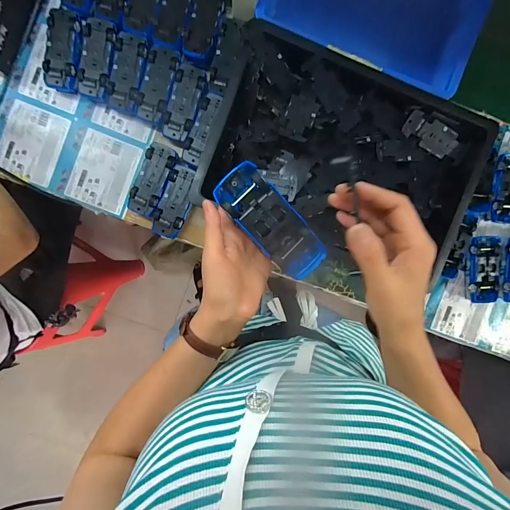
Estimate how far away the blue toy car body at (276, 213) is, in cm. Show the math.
Endpoints: (228, 173), (316, 268)
Real size ≈ 13.6 cm
Apparent size = √((316 - 228)² + (268 - 173)²) = 129 px
Focal length ≈ 310 px
Distance = focal length · real size / apparent size = 310 · 13.6 / 129 = 32.7 cm
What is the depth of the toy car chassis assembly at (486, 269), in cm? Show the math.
Endpoints: (486, 235), (481, 303)
Real size ≈ 13.3 cm
Apparent size = √((486 - 481)² + (303 - 235)²) = 68 px
Distance = focal length · real size / apparent size = 310 · 13.3 / 68 = 60.6 cm
